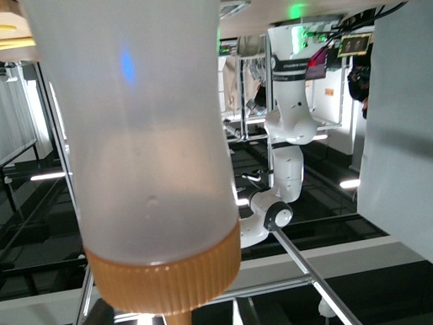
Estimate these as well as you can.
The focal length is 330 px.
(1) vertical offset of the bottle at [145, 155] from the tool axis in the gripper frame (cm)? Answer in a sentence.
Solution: It's 7.8 cm up.
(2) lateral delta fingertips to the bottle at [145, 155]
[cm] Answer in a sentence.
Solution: That's 0.4 cm left.
